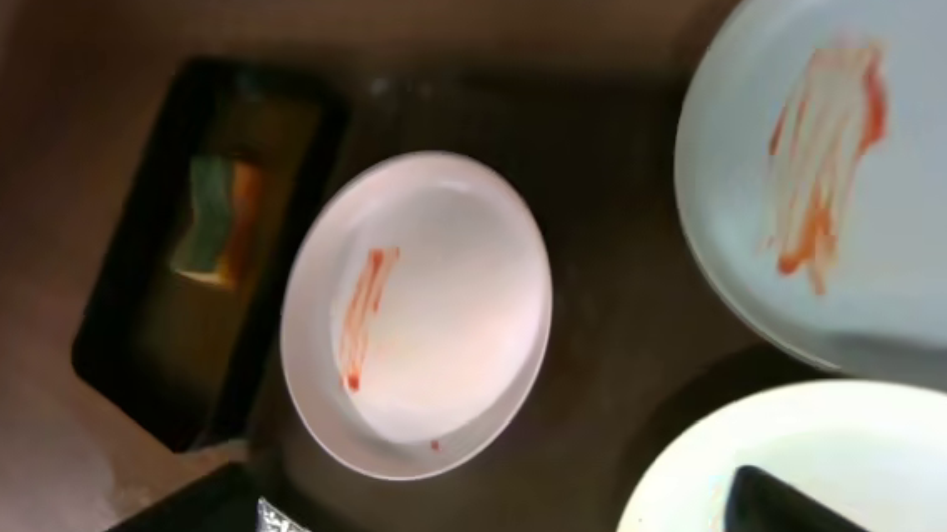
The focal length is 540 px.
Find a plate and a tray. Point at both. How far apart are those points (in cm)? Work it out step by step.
Plate: pixel (415, 327), depth ≈ 33.3 cm
Tray: pixel (174, 336), depth ≈ 44.2 cm
Gap across the image ≈ 21.5 cm
Depth gap = 44.2 - 33.3 = 10.9 cm
Distance = √(gap across the image² + depth gap²) = √(21.5² + 10.9²) = 24.1 cm
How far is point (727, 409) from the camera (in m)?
0.223
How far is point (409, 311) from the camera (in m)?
0.337
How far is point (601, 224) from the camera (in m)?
0.290
